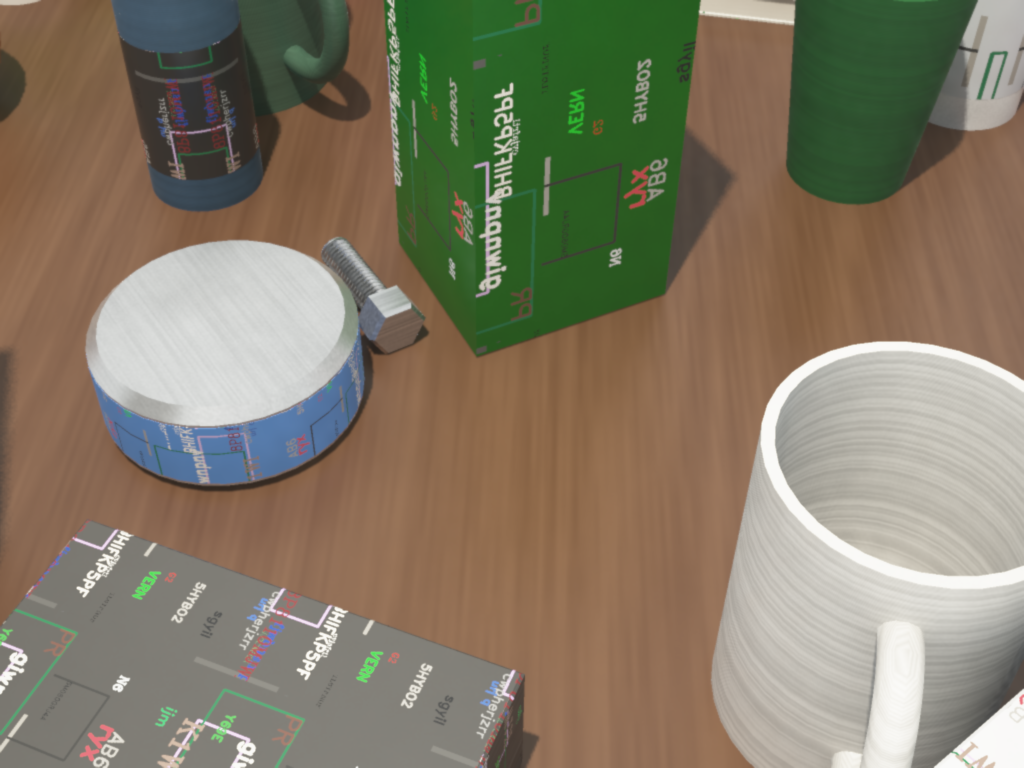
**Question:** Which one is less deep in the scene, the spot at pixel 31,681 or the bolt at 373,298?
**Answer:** The spot at pixel 31,681.

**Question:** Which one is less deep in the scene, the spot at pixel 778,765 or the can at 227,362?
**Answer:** The spot at pixel 778,765.

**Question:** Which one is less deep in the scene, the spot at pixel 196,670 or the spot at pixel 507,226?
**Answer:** The spot at pixel 196,670.

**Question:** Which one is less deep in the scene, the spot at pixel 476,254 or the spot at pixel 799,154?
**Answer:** The spot at pixel 476,254.

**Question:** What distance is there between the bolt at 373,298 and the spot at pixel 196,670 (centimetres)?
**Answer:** Roughly 16.6 cm.

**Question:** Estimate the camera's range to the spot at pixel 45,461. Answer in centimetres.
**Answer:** Roughly 42.6 cm.

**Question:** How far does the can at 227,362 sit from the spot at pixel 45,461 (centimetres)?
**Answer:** Roughly 7.1 cm.

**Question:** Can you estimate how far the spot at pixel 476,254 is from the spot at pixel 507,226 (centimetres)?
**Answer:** Roughly 1.3 cm.

